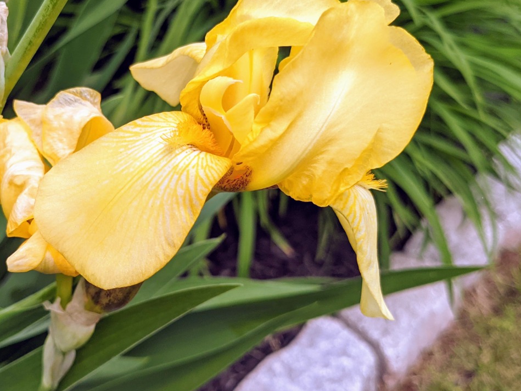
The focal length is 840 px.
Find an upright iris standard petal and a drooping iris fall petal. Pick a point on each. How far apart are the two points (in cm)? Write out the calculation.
Upright iris standard petal: pixel (340, 106), depth ≈ 25.4 cm
Drooping iris fall petal: pixel (129, 198), depth ≈ 24.3 cm
Offset across the image ≈ 6.9 cm
Depth offset = 25.4 − 24.3 = 1.1 cm
Distance = √(offset across the image² + depth offset²) = √(6.9² + 1.1²) = 7.0 cm
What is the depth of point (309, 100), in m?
0.254
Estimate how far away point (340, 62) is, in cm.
25.0
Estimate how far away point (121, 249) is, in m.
0.236
